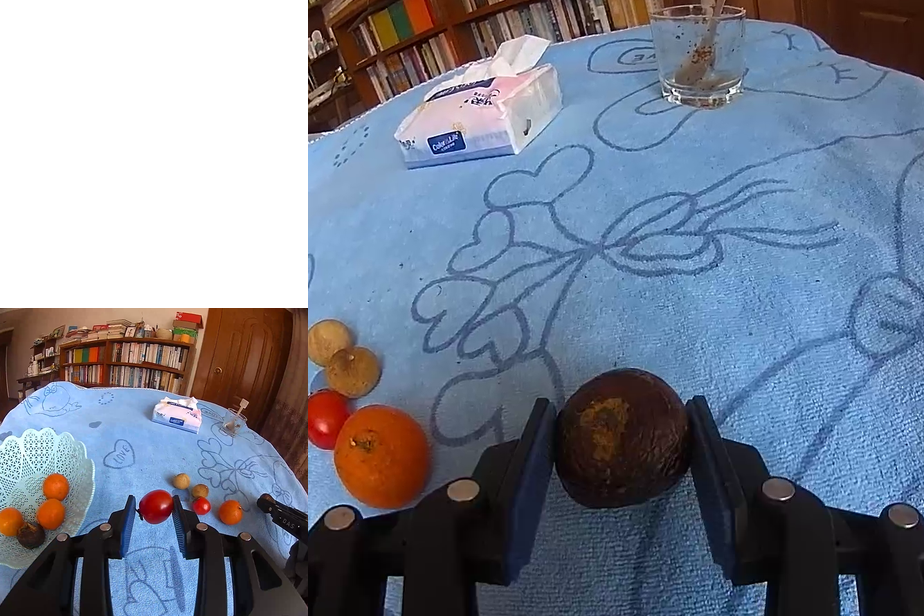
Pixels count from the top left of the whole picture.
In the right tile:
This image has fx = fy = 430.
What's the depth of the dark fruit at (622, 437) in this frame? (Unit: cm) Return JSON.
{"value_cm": 10.6}
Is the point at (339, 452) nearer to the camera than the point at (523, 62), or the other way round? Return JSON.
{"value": "point at (339, 452)"}
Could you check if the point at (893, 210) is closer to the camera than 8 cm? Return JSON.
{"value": false}
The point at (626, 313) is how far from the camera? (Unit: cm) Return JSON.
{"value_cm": 17.8}
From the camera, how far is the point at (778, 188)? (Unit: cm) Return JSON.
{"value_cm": 21.0}
